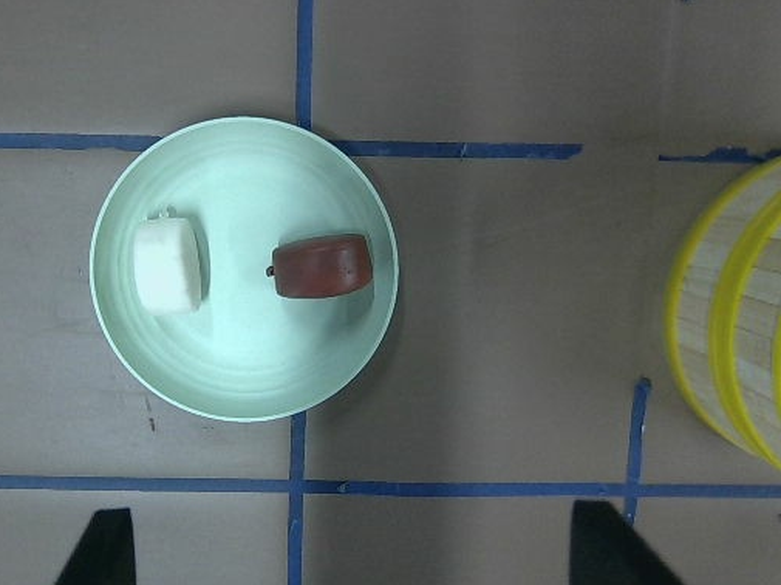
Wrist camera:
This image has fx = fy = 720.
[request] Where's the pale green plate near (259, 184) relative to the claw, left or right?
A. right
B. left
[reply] B.
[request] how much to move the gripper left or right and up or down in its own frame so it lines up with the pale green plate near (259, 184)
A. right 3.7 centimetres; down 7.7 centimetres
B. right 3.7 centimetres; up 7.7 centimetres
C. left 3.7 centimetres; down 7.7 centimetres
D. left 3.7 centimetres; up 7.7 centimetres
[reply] D.
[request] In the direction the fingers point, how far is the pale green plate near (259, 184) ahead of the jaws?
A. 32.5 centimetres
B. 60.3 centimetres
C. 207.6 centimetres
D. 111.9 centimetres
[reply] A.
